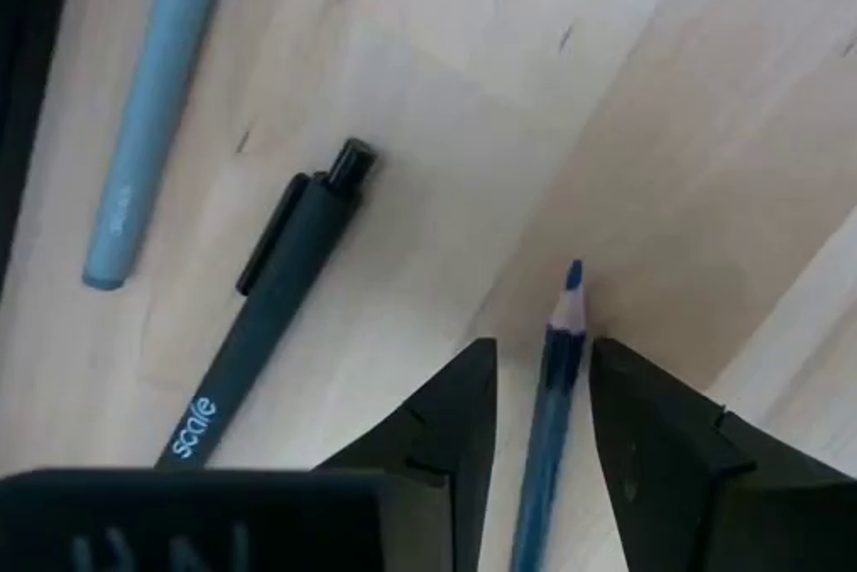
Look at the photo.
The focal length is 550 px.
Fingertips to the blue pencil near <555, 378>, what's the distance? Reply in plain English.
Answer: Distance from the claw tips to the blue pencil near <555, 378> is estimated at 0.1 in.
